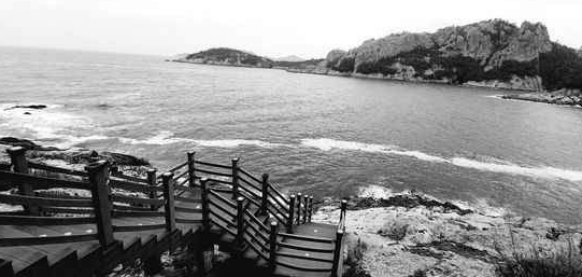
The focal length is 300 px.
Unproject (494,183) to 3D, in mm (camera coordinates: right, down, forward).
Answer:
(17043, 3786, 24203)

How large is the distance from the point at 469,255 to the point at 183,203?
966cm

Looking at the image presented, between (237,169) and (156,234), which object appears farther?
(237,169)

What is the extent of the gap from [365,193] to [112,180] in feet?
61.3

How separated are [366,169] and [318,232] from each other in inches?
648

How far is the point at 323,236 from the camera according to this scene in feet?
34.0

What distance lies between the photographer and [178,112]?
156ft

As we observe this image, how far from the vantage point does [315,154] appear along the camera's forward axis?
97.7ft

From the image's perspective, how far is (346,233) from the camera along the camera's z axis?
1158 centimetres

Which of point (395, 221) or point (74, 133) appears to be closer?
point (395, 221)

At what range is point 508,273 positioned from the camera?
7.82 metres

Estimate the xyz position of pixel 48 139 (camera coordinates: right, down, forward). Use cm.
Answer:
(-2473, 11, 3120)

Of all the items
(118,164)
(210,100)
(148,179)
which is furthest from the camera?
(210,100)

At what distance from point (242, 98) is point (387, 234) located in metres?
59.3

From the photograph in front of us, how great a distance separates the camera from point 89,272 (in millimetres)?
5032

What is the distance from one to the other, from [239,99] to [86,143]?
124ft

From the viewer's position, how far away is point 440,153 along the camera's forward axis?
104 feet

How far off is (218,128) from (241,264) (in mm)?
31957

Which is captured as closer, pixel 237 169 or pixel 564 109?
pixel 237 169

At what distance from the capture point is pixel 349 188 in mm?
22525

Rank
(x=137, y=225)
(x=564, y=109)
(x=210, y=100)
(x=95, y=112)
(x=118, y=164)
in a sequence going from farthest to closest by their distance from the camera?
(x=564, y=109)
(x=210, y=100)
(x=95, y=112)
(x=118, y=164)
(x=137, y=225)

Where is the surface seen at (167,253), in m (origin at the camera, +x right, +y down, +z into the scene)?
(-3.90, 3.64, 9.53)

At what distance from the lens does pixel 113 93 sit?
65.0m
